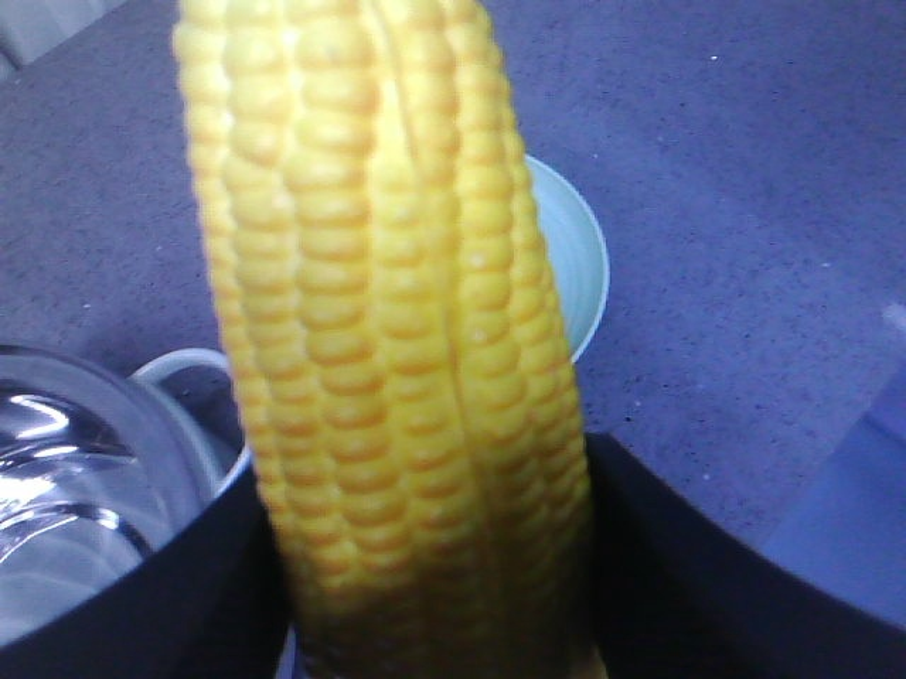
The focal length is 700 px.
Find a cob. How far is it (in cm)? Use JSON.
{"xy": [388, 304], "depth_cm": 8.3}
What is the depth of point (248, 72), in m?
0.08
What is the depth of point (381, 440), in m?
0.09
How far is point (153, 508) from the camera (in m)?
0.34
